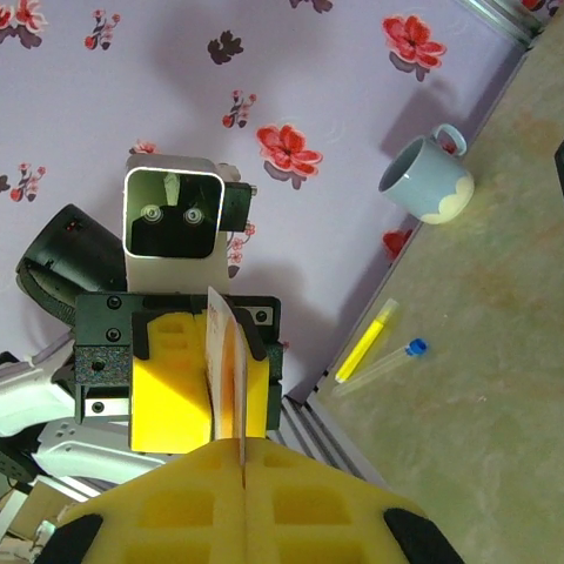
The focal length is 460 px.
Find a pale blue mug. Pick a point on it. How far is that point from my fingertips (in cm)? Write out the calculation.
Where the fingertips would meet: pixel (243, 462), depth ≈ 9.3 cm
Pale blue mug: pixel (425, 179), depth ≈ 57.4 cm
Forward = object depth - fingertip depth = 57.4 - 9.3 = 48.1 cm
Right of the fingertips ≈ 23.9 cm
Down from the fingertips ≈ -16.7 cm
Distance = √(forward² + right² + down²) = √(48.1² + 23.9² + (-16.7)²) = 56.2 cm
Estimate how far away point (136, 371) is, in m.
0.153
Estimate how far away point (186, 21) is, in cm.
72.1
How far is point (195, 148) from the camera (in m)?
0.742
